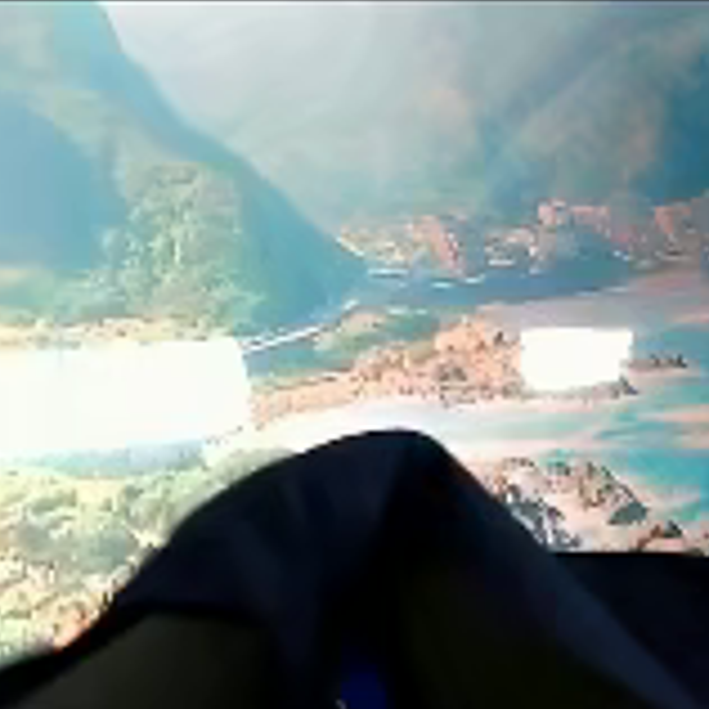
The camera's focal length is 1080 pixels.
Q: Is point 136,38 more than 66 centimetres from where the picture was taken? (yes/no)
A: No.
Q: Does point 118,91 lie beyond 100 centimetres of the camera? (yes/no)
A: No.
Q: How far into the scene is point 199,177, counting from the camera? Answer in a sentence.
A: The distance from the camera to point 199,177 is 52.2 centimetres.
Q: How long would a straight line from point 186,109 to point 199,177 be? Answer in a sentence.
A: The real-world distance between point 186,109 and point 199,177 is approximately 3.4 centimetres.
Q: what depth is point 145,96 at
Answer in a sentence.
A: The picture puts point 145,96 at a depth of 51.6 centimetres.
Q: At what distance from the camera does point 172,217 appear? Answer in a sentence.
A: The camera is separated from point 172,217 by 50.7 centimetres.
Q: Point 145,96 from point 127,114, distance? Answer in a sentence.
A: The straight-line distance between point 145,96 and point 127,114 is 1.4 centimetres.
